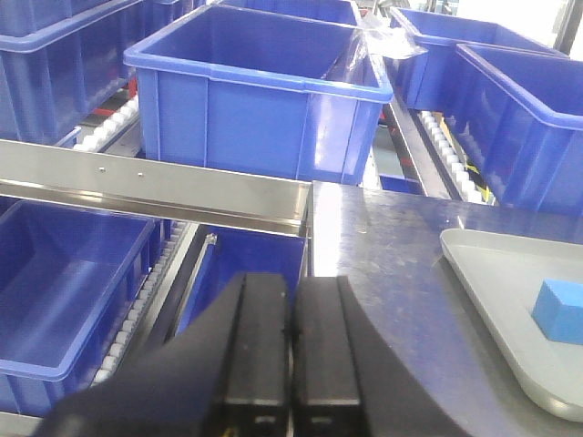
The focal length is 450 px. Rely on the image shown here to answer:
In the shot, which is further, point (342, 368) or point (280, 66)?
point (280, 66)

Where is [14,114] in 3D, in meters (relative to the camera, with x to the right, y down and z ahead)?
(-0.384, -0.123, 0.644)

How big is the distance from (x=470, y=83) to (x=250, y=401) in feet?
3.064

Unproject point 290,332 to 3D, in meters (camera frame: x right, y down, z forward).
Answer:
(0.002, 0.028, 0.095)

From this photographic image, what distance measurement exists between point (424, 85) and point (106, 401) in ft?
3.733

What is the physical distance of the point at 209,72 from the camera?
576mm

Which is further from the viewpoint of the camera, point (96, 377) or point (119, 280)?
point (119, 280)

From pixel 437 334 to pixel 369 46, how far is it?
627 millimetres

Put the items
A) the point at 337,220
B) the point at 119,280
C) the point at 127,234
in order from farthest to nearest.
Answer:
the point at 127,234, the point at 119,280, the point at 337,220

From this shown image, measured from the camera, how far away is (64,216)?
1113 millimetres

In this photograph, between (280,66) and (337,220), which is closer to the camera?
(337,220)

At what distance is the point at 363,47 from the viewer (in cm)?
86.0

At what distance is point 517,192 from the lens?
2.162ft

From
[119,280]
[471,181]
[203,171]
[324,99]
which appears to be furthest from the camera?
[119,280]

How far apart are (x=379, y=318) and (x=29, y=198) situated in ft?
1.799

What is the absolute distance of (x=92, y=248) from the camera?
115.1 centimetres

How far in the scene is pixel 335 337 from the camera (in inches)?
3.55

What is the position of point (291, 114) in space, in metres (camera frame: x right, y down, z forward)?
(0.012, -0.116, 0.607)

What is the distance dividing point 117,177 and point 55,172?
90 mm

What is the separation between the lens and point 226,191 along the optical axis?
2.190 feet

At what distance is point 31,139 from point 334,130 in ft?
1.500

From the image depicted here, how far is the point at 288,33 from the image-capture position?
40.23 inches

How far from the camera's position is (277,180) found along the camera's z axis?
650 mm
